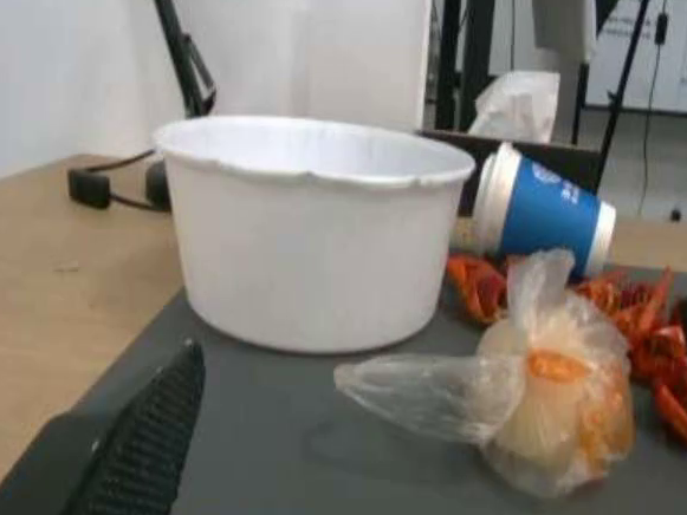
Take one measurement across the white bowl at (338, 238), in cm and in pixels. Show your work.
True size ~ 18.2 cm
Edges: (176, 222), (446, 250)
Size in pixels = sqrt((446 - 176)**2 + (250 - 222)**2) = 271 px
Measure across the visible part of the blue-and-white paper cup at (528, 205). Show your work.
True size ~ 12.7 cm
Edges: (477, 193), (613, 225)
Size in pixels = sqrt((613 - 477)**2 + (225 - 193)**2) = 140 px
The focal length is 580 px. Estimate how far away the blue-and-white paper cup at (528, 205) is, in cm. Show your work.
Depth = focal length * true size / size in pixels = 580 * 12.7 / 140 = 52.6 cm
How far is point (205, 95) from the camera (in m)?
0.694
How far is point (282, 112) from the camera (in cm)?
81.4
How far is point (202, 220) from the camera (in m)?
0.358
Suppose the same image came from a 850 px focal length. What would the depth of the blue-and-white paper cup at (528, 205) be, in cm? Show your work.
Depth = focal length * true size / size in pixels = 850 * 12.7 / 140 = 77.1 cm
